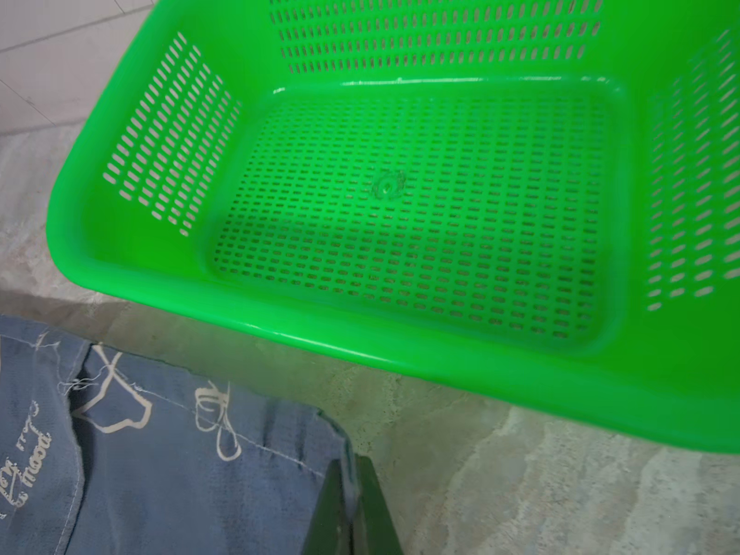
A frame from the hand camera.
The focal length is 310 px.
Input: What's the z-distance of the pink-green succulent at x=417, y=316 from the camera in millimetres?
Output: No pink-green succulent visible
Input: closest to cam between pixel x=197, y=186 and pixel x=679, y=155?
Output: Pixel x=679, y=155
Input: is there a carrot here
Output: No
